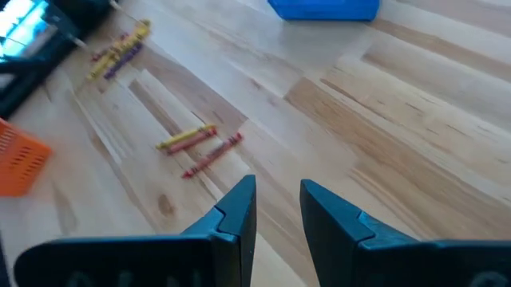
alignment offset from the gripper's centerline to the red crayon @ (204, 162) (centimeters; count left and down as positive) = [8.1, 8.2]
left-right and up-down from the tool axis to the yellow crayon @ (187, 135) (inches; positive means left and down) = [4.3, 2.2]
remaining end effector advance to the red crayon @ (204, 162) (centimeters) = 20.4
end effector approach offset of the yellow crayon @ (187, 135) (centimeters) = 23.3
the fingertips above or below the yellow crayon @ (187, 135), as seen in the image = below
